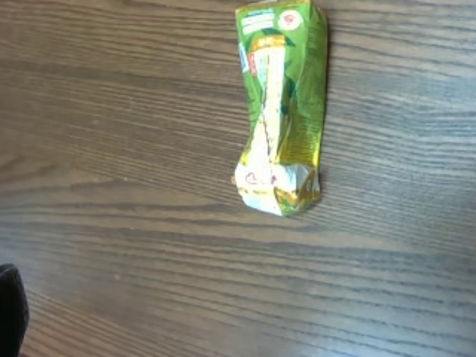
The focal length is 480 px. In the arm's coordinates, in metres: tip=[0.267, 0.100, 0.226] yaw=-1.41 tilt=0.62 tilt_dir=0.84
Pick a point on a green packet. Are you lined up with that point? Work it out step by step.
Green packet: at (281, 24)
Where the gripper would land if it went straight down: (405, 185)
Offset right in the picture ~ -0.071 m
Offset up in the picture ~ 0.102 m
Picture right, in the arm's axes = (cos(yaw), sin(yaw)) = (cos(-1.41), sin(-1.41)) = (0.160, -0.987)
Picture up, in the arm's axes = (-sin(yaw), cos(yaw)) = (0.987, 0.160)
Move = offset right * picture right + offset up * picture up = -0.071 * (0.160, -0.987) + 0.102 * (0.987, 0.160) = (0.089, 0.086) m
Goal = tip + move = (0.267, 0.100) + (0.089, 0.086) = (0.356, 0.186) m
Distance to move = sqrt(0.089**2 + 0.086**2) = 0.124 m
Lined up (within 0.02 m)? 0.124 >= 0.02, so no
